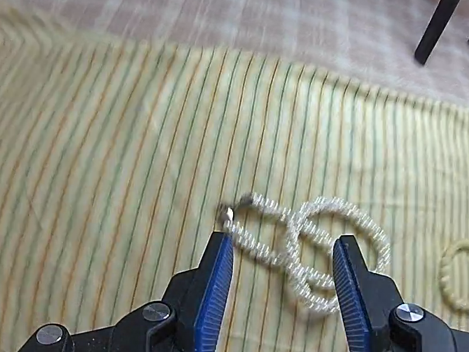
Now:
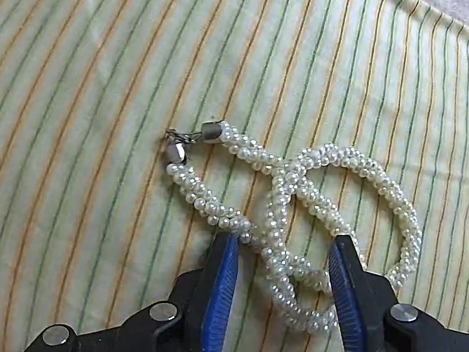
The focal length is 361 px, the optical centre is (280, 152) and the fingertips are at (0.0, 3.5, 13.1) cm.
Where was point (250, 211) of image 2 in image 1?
[275, 245]
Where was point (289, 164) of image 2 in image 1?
[296, 213]
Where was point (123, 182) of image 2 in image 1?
[197, 236]
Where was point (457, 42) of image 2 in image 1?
[404, 110]
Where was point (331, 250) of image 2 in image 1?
[335, 255]
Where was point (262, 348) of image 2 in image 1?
[294, 328]
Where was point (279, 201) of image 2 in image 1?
[293, 236]
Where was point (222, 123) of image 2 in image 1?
[252, 194]
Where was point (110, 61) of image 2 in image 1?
[177, 163]
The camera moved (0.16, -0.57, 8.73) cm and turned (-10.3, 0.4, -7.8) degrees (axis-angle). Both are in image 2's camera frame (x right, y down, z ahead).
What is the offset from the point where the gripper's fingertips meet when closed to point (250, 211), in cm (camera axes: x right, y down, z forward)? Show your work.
Match in image 1: (275, 245)
Lens distortion: small
Corrected for the turn = (275, 245) rotated by (10.3, -0.4, 7.8) degrees = (265, 177)
Shift in y = 177 − 211 = -34 px
Pixels from centre = 177 − 152 = 25 px
Depth = (focal length × move down − pixels from centre × move ahead) / shift = (361 × (-0.57) − 25 × 8.73) / (-34) = (-205.77 − 218.25) / (-34) = -424.02 / (-34) = 12.5 cm
Right of the camera = (x − centre x) × depth / focal length = (250 − 280) × 12.5 / 361 = -1.0 cm
Down from the camera = (y − centre y) × depth / focal length = (211 − 152) × 12.5 / 361 = 2.0 cm
From the fingertips = (right, down, depth) − fingertips = (-1.0, 2.0, 12.5) − (0.0, 3.5, 13.1) = (-1.0, -1.5, -0.6) cm
If I closed now, would that point be between the fingertips? maybe
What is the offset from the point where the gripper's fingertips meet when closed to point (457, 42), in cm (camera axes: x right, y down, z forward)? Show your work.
Match in image 1: (404, 110)
Lens distortion: too large to triangulate
Depth by eye ≈ 19.2 cm
Right of the camera ≈ 10.7 cm
Down from the camera ≈ -6.6 cm
From the fingertips = (right, down, depth) − fingertips = (10.7, -6.6, 19.2) − (0.0, 3.5, 13.1) = (10.7, -10.1, 6.1) cm
If I closed now, would that point be between the fingertips? no
